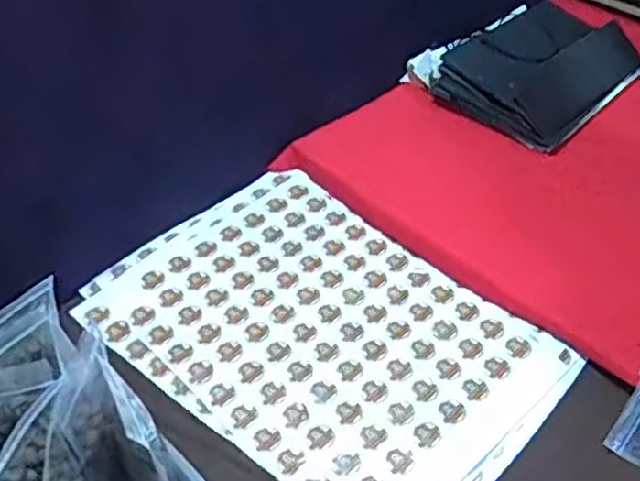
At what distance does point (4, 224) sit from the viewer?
818mm

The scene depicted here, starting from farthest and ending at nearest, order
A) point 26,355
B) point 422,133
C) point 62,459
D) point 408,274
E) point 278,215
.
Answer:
point 422,133
point 278,215
point 408,274
point 26,355
point 62,459

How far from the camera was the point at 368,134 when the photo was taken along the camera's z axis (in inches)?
43.71

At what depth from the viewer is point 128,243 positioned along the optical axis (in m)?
1.065

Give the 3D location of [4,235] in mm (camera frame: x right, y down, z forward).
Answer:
(-337, -6, 824)

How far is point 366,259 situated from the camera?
2.993 ft

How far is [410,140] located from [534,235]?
24.4cm

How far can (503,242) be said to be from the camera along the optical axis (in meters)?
1.015

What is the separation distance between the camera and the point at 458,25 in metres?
1.153

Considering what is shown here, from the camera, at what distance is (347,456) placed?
2.373ft

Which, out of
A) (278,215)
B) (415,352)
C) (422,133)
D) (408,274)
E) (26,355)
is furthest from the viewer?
(422,133)

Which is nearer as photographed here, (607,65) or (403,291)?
(403,291)

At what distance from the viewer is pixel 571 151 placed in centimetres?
97.3

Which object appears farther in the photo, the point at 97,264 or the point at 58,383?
the point at 97,264

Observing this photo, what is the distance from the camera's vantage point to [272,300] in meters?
0.880

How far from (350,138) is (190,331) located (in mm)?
427

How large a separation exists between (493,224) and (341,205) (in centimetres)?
22.6

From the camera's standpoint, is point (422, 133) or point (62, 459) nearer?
point (62, 459)

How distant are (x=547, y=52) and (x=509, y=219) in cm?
27.8

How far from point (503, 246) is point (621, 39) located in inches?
15.62

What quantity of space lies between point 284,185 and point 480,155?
0.961 ft

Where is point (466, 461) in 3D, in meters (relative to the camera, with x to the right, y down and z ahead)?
(0.150, 0.226, 0.717)

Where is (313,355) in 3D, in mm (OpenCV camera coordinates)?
(-6, 130, 817)
